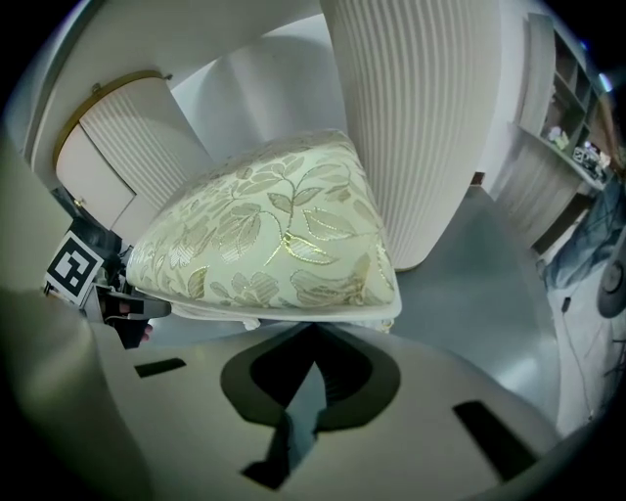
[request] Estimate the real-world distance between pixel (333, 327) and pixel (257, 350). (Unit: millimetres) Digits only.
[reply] 49
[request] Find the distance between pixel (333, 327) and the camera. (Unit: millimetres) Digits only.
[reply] 89
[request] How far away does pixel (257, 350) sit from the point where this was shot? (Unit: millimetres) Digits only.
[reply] 61
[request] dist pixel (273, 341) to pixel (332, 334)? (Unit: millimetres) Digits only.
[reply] 35
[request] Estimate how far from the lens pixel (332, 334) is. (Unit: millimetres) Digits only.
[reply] 82
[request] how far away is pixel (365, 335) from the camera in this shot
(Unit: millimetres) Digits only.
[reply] 78
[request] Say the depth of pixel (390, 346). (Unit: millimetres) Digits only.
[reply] 64
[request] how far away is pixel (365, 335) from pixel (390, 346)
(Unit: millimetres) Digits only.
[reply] 17
